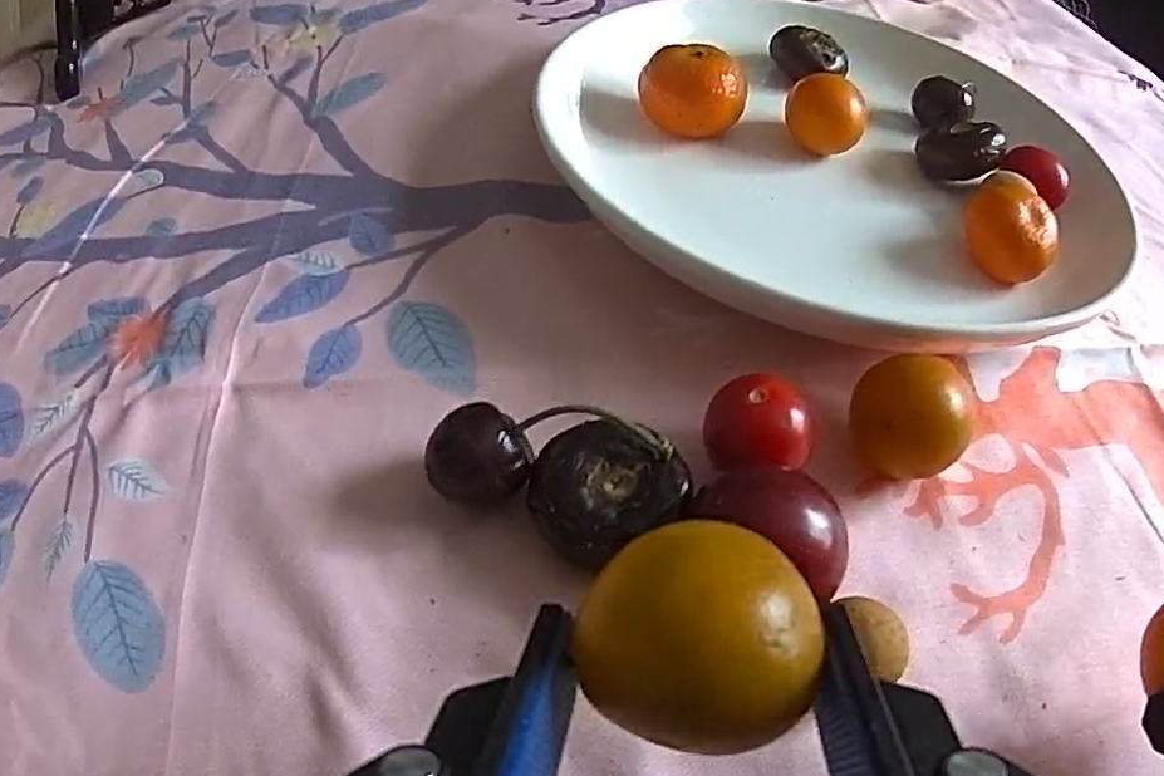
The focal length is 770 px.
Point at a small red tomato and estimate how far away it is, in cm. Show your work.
Location: (755, 420)
Edge pixels: (703, 422), (811, 420)
Size in the image = √((811 - 703)² + (422 - 420)²) = 108 px
True size ≈ 2.8 cm
Depth = focal length · true size / size in the image = 770 · 2.8 / 108 = 20.0 cm
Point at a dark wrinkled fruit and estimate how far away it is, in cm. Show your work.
Location: (609, 482)
Edge pixels: (538, 527), (668, 444)
Size in the image = √((668 - 538)² + (527 - 444)²) = 154 px
True size ≈ 3.8 cm
Depth = focal length · true size / size in the image = 770 · 3.8 / 154 = 19.0 cm
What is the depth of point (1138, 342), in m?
0.280
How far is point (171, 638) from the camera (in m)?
0.160
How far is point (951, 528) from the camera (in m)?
0.216
